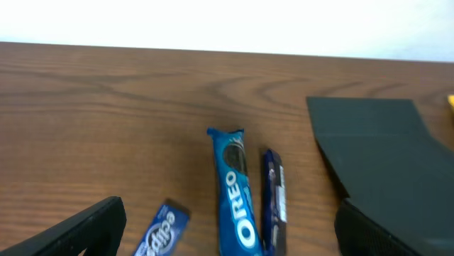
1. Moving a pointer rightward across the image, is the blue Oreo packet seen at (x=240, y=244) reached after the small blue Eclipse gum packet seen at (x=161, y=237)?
yes
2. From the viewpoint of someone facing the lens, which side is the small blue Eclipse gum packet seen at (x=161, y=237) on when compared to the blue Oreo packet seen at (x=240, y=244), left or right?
right
